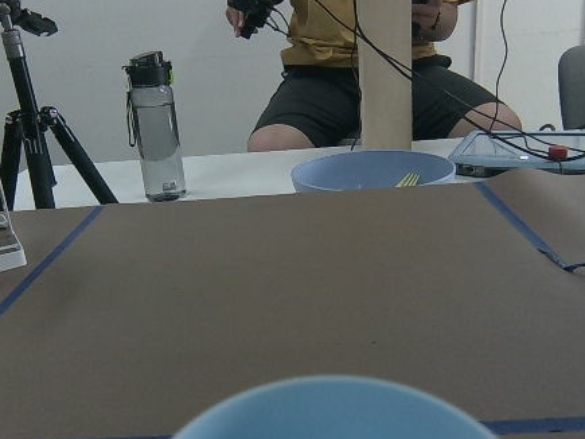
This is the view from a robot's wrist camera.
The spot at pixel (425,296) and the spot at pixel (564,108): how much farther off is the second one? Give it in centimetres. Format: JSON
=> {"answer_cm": 135.6}
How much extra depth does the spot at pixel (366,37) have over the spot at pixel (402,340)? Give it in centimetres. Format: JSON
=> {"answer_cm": 82.3}
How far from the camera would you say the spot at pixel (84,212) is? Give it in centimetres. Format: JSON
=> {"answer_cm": 66.0}
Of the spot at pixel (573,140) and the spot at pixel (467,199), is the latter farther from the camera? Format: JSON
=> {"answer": false}
